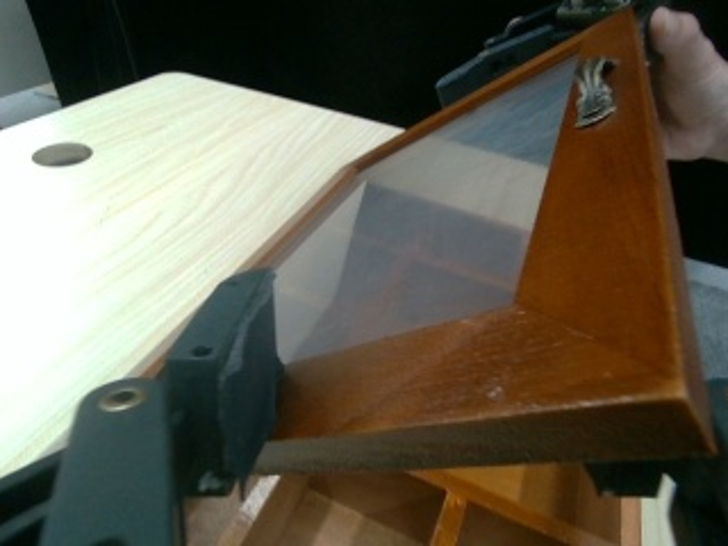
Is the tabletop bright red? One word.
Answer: No
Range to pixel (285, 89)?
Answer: 1312mm
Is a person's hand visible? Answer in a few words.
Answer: Yes, at the right edge.
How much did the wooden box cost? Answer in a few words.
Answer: Can't tell from the photo.
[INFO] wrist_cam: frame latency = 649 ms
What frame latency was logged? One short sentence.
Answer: The logged frame latency was 649 ms.
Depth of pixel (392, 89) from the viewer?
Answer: 1216mm
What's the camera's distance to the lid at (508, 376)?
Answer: 70mm
